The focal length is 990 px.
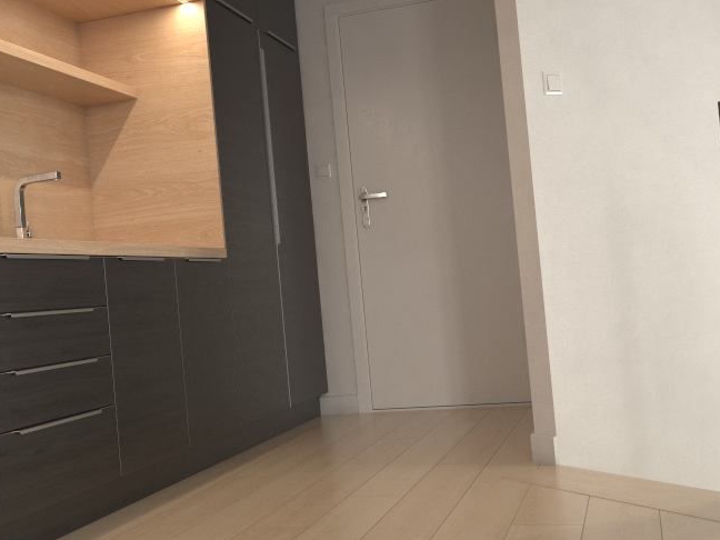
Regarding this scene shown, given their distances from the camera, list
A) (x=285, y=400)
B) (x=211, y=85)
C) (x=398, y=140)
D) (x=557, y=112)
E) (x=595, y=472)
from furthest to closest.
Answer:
(x=398, y=140) > (x=285, y=400) > (x=211, y=85) > (x=557, y=112) > (x=595, y=472)

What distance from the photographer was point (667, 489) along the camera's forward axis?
280 cm

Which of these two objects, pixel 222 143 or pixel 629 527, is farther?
pixel 222 143

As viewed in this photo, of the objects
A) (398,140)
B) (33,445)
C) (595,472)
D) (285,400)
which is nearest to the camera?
(33,445)

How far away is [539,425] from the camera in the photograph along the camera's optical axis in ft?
11.0

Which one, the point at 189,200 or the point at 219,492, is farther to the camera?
the point at 189,200

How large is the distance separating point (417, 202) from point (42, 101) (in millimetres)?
1975

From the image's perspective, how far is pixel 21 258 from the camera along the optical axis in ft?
8.61

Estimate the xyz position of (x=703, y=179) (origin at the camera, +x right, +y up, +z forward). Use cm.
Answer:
(126, 33, 370)

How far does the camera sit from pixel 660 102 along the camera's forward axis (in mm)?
3611

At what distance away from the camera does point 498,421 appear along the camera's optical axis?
4.40m

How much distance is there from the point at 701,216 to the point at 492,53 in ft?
5.37

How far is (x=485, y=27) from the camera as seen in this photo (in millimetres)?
4938

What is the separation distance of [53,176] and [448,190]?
219 centimetres

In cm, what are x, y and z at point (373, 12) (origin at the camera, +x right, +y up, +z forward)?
(7, 133, 509)

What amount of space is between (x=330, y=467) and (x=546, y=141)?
4.52 ft

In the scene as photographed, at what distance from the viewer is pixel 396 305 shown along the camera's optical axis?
5.06 m

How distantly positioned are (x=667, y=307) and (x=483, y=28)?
77.7 inches

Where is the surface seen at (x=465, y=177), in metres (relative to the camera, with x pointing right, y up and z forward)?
(0.52, 0.46, 4.97)

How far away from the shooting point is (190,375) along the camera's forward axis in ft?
11.7

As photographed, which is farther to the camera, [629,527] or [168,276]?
[168,276]

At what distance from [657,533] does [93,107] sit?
2.88 meters

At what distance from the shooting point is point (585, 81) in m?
3.44
